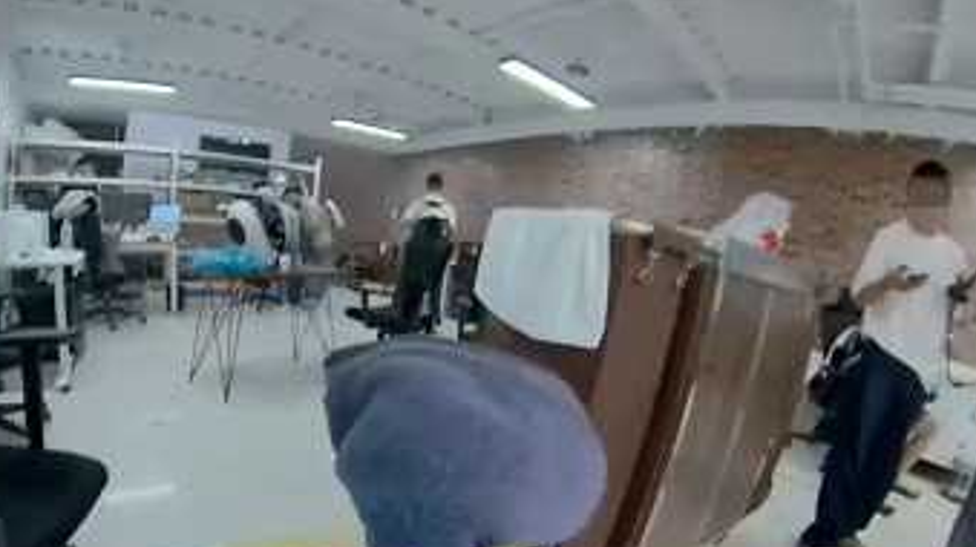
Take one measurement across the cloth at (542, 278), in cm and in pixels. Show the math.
True size ≈ 23.9 cm
Endpoints: (541, 337), (545, 210)
Size in the image = √((545 − 541)² + (337 − 210)²) = 127 px
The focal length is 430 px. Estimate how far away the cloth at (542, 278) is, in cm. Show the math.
Depth = focal length × true size ÷ size in the image = 430 × 23.9 ÷ 127 = 80.9 cm
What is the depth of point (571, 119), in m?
4.449
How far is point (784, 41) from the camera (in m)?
2.220
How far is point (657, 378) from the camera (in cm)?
84.1
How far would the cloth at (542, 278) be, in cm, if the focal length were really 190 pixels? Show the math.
Depth = focal length × true size ÷ size in the image = 190 × 23.9 ÷ 127 = 35.8 cm
